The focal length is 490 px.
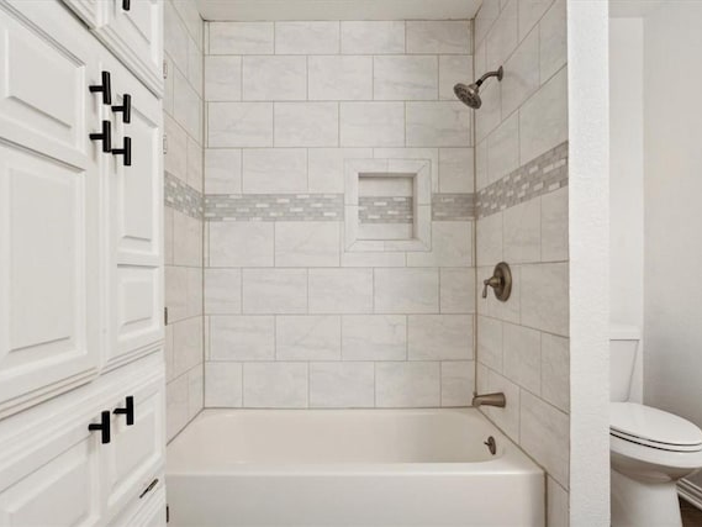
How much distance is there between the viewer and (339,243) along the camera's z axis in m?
2.47

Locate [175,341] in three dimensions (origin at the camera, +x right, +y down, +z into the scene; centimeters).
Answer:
(-72, 32, 200)

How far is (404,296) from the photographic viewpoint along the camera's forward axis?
247cm

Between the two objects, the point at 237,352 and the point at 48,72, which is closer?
the point at 48,72

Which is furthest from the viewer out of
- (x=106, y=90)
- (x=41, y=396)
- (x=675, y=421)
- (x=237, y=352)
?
(x=237, y=352)

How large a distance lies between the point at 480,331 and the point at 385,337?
470 millimetres

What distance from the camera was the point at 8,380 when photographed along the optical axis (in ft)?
1.93

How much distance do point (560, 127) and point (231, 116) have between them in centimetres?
159

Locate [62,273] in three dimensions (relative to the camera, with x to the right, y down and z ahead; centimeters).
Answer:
(-43, 1, 72)

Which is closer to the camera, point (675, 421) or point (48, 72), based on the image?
point (48, 72)

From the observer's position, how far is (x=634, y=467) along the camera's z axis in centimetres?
190

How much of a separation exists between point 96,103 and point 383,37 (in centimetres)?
197

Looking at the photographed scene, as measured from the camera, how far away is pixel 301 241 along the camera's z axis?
246 cm

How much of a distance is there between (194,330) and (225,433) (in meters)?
0.53

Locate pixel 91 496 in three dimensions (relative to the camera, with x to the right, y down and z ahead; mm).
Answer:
(-431, 388, 805)

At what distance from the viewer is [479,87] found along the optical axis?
222 cm

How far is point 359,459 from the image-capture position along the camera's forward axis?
93.5 inches

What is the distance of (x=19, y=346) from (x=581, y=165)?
4.92 feet

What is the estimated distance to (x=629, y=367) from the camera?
2.61 meters

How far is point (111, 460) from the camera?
864 mm

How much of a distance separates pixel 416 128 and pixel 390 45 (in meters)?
0.44

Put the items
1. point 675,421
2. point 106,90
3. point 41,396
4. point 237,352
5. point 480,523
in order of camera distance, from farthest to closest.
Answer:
point 237,352 → point 675,421 → point 480,523 → point 106,90 → point 41,396
